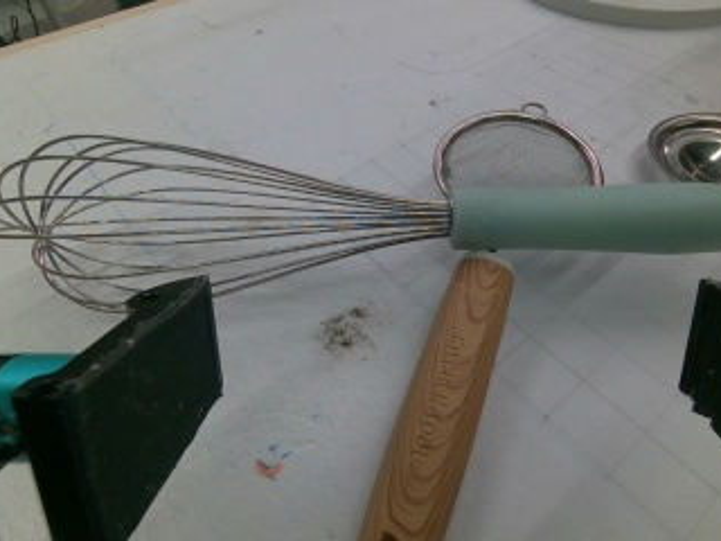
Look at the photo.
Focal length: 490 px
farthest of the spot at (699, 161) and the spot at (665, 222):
spot at (699, 161)
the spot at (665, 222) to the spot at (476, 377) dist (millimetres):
82
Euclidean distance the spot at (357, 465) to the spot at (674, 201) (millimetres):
134
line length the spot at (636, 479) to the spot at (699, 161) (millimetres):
153
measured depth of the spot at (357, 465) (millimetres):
152
